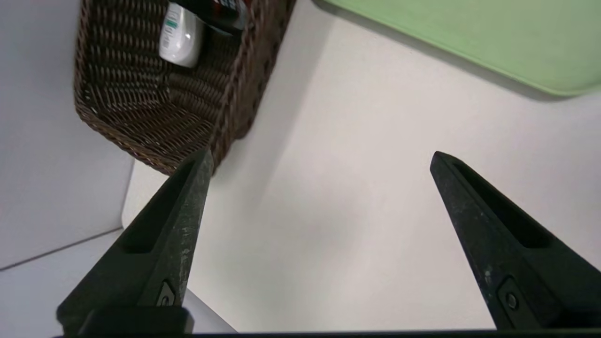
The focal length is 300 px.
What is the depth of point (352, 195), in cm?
32.1
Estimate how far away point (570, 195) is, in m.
0.240
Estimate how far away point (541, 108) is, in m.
0.240
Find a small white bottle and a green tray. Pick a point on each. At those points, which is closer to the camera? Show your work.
Small white bottle: at (180, 45), depth ≈ 32.0 cm
Green tray: at (528, 38), depth ≈ 23.6 cm
Comparison: 23.6 < 32.0
Closer to the camera: green tray
